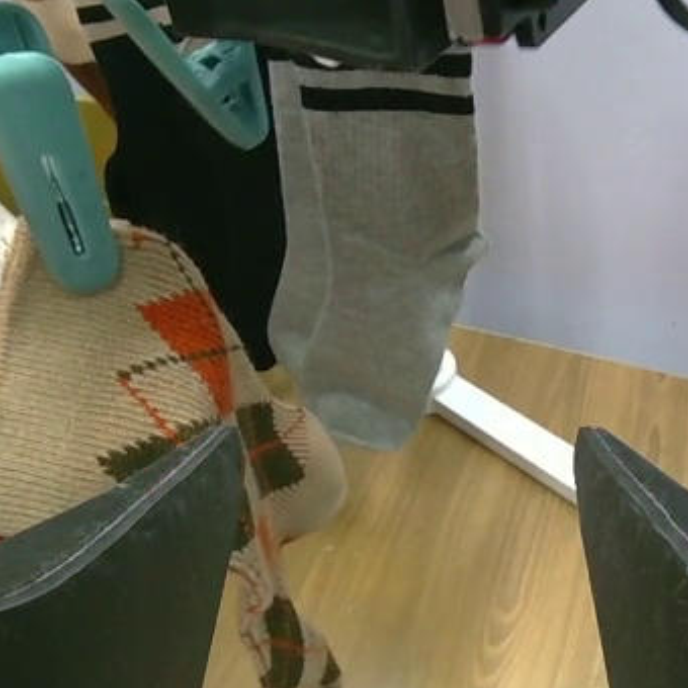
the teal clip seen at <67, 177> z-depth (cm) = 15.8
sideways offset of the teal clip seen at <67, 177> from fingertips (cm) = left: 6.9
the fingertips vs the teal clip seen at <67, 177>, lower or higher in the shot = lower
